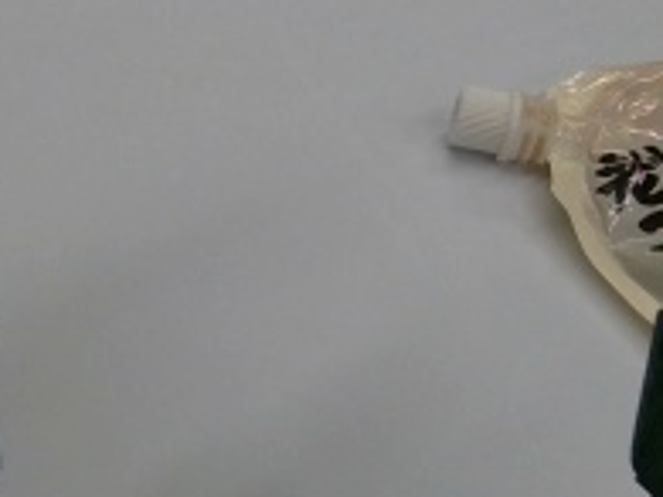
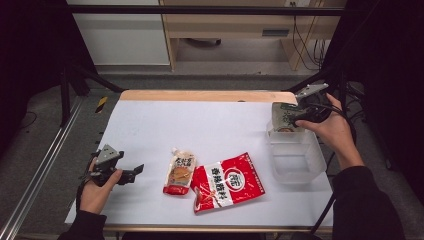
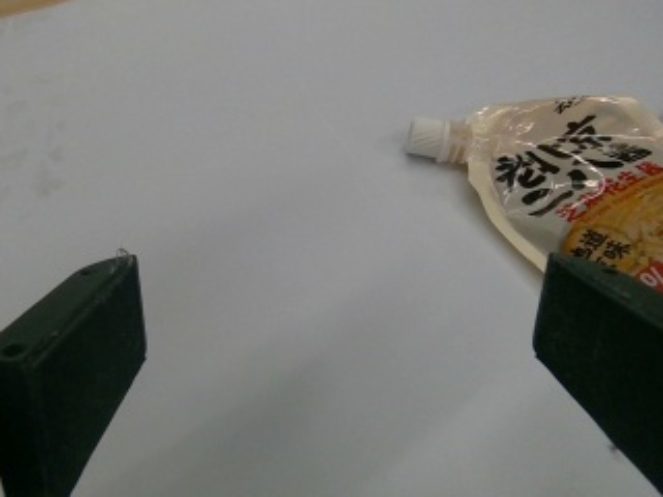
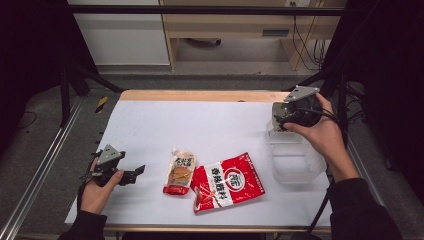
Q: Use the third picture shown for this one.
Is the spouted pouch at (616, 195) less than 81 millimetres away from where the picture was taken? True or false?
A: false
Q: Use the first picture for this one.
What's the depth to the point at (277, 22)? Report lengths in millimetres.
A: 265
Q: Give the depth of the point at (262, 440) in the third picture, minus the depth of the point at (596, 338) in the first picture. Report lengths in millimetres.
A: -48
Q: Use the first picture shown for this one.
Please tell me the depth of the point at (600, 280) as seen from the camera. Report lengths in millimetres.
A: 200
